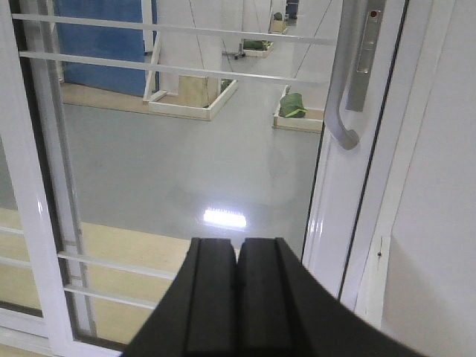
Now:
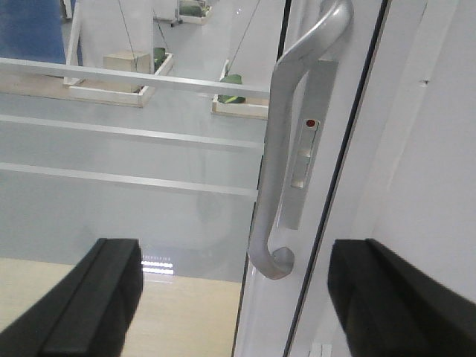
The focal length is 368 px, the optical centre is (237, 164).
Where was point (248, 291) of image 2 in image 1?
[319, 179]
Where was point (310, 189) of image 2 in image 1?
[372, 74]
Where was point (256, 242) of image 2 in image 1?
[330, 108]
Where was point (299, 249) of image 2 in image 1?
[363, 131]
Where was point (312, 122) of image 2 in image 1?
[375, 13]
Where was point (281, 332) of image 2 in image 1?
[346, 222]
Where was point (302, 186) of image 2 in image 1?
[366, 72]
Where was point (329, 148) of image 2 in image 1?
[387, 37]
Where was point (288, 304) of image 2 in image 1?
[352, 191]
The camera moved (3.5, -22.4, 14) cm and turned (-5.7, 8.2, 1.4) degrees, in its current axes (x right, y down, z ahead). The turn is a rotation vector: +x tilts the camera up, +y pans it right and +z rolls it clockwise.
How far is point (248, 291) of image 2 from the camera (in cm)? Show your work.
In image 1: (319, 179)
Lens distortion: small
With the camera's turn undone = (319, 179) rotated by (5.7, -8.2, -1.4) degrees = (265, 141)
Shift in y = 141 - 291 = -150 px
Pixels from centre = 141 - 164 = -23 px
Depth = (focal length * move down - pixels from centre * move ahead) / shift = (368 * (-22.4) - (-23) * 14) / (-150) = (-8243.2 - (-322)) / (-150) = -7921.2 / (-150) = 52.8 cm
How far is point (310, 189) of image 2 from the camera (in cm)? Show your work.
In image 1: (372, 74)
Lens distortion: small
With the camera's turn undone = (372, 74) rotated by (5.7, -8.2, -1.4) degrees = (315, 36)
Shift in y = 36 - 189 = -153 px
Pixels from centre = 36 - 164 = -128 px
Depth = (focal length * move down - pixels from centre * move ahead) / shift = (368 * (-22.4) - (-128) * 14) / (-153) = (-8243.2 - (-1792)) / (-153) = -6451.2 / (-153) = 42.2 cm
